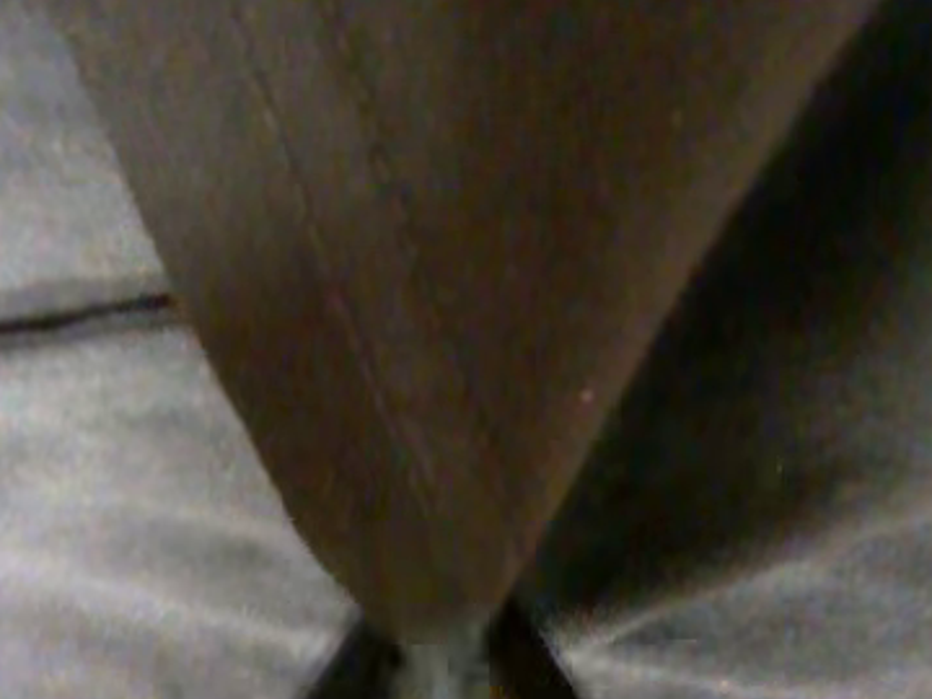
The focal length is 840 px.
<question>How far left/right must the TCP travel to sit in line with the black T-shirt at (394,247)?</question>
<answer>Should be 5 millimeters to the left.</answer>
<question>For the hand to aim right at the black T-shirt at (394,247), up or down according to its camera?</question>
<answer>Needs to go up.</answer>
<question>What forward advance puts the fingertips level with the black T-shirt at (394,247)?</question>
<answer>Roughly 15 millimeters.</answer>
